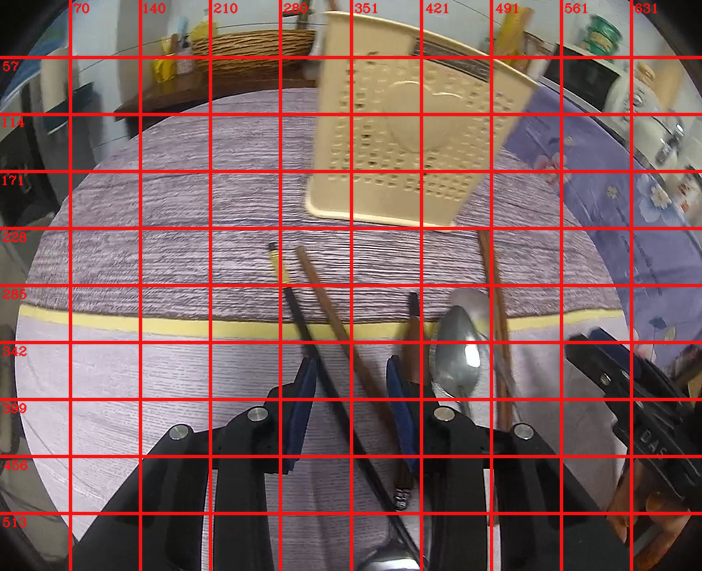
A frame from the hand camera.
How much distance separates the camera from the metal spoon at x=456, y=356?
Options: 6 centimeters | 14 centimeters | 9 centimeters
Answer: 14 centimeters
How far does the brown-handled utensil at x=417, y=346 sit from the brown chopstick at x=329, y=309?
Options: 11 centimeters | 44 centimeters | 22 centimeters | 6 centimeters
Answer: 6 centimeters
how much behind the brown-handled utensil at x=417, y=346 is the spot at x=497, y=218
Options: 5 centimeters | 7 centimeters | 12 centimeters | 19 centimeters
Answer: 12 centimeters
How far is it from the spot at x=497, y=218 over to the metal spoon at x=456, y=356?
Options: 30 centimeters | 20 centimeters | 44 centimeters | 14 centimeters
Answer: 20 centimeters
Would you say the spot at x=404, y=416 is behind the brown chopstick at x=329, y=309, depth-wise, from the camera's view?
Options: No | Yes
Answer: No
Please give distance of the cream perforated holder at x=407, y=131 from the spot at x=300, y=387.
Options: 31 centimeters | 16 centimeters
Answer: 16 centimeters
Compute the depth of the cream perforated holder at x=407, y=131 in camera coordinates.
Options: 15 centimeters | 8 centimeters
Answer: 15 centimeters
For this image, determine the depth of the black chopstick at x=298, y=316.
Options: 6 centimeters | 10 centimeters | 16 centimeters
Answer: 16 centimeters
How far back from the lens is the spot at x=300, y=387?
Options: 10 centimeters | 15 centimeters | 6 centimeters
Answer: 10 centimeters
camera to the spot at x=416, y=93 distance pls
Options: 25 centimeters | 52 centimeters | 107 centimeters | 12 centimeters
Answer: 12 centimeters
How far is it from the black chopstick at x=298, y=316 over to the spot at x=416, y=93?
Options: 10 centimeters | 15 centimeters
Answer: 15 centimeters
